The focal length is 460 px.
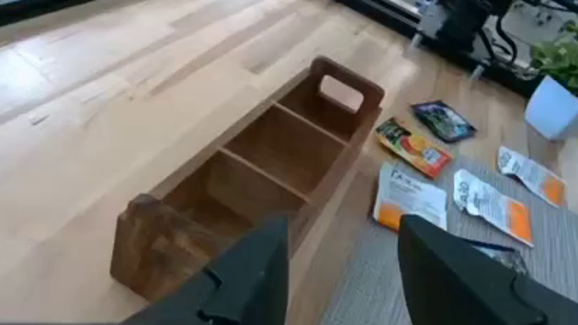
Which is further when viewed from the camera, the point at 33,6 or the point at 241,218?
the point at 33,6

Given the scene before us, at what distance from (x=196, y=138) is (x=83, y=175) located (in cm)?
9.0

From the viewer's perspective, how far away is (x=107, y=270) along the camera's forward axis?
25.6 cm

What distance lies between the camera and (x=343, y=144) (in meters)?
0.334

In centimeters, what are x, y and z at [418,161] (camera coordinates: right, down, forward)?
(12.4, -0.1, 43.1)

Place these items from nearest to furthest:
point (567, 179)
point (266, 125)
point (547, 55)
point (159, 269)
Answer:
point (159, 269), point (266, 125), point (567, 179), point (547, 55)

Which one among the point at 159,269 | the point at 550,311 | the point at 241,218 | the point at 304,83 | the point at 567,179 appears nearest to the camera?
the point at 550,311

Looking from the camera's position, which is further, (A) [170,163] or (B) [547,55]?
(B) [547,55]

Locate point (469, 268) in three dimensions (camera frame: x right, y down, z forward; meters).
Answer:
(0.031, 0.018, 0.076)

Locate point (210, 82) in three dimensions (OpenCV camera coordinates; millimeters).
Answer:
(-74, -76, 432)

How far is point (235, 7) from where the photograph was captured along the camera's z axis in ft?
1.900

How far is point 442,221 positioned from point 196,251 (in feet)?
0.761

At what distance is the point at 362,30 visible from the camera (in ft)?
2.198

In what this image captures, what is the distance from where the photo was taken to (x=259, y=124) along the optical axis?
339 mm

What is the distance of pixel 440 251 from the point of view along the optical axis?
0.273 ft

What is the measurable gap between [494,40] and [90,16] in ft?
2.016

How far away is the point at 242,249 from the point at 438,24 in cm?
70.4

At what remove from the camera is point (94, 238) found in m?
0.269

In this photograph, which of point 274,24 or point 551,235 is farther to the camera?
point 274,24

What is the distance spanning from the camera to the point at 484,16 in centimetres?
67.7

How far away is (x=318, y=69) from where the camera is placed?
0.410 m

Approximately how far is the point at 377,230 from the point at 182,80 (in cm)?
21.9

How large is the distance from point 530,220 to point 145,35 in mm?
414
